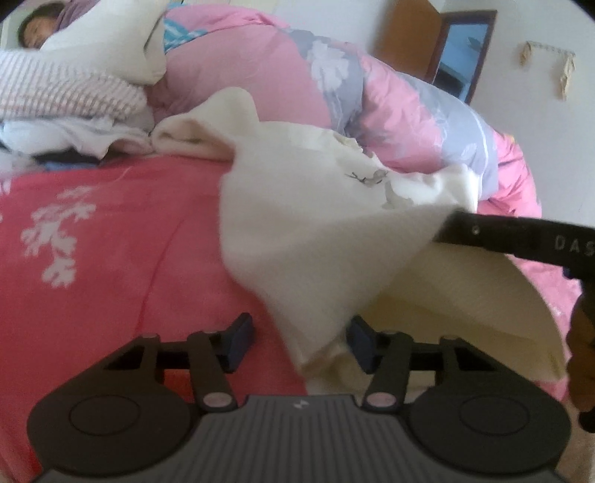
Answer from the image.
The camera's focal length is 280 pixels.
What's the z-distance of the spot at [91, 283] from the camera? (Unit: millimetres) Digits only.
143
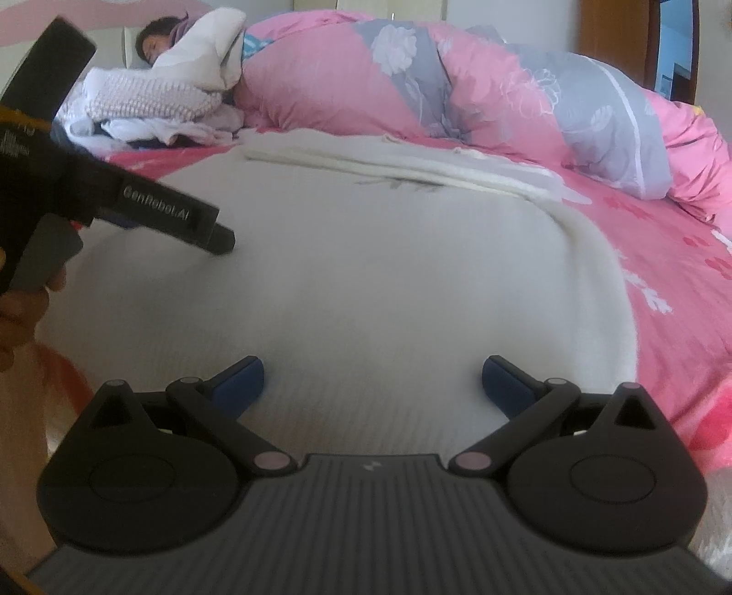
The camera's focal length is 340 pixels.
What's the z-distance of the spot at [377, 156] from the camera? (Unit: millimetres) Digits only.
387
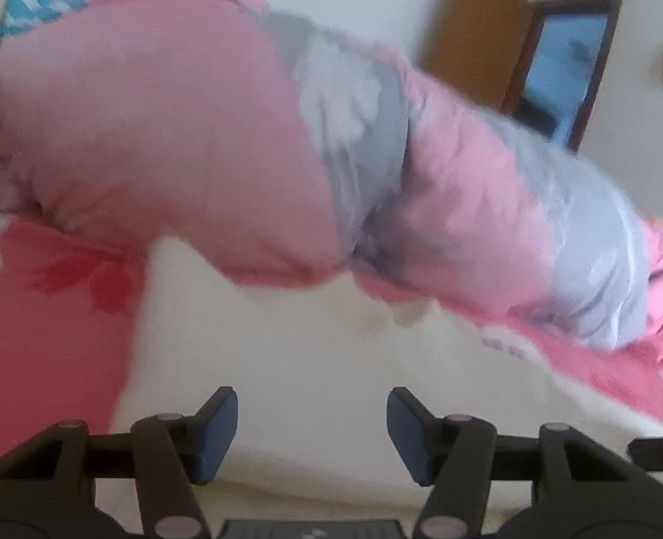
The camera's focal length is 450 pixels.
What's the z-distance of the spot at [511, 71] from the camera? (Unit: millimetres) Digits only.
2565
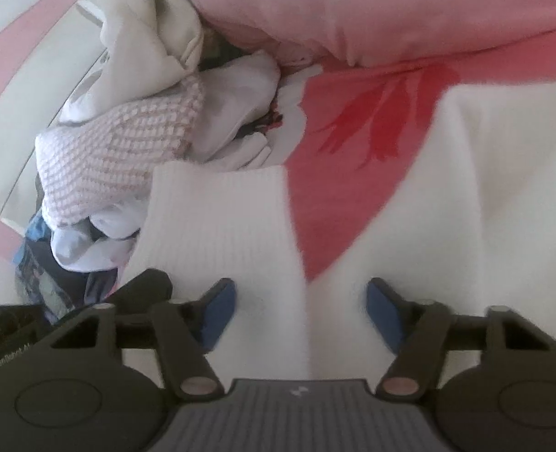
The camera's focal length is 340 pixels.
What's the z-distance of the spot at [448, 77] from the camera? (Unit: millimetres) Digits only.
190
